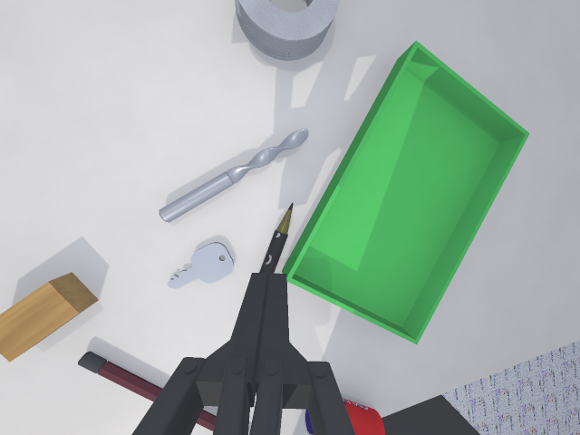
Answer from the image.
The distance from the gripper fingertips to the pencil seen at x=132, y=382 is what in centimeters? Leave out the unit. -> 11.3
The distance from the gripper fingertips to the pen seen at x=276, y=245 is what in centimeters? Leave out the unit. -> 3.3
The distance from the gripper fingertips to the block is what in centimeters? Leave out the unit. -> 12.3
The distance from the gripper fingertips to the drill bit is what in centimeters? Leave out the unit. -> 6.8
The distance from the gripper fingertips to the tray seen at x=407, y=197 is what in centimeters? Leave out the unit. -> 12.0
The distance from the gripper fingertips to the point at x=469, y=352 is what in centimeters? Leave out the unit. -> 19.6
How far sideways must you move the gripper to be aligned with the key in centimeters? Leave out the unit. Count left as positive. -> 4.4
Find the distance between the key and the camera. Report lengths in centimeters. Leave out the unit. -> 14.3
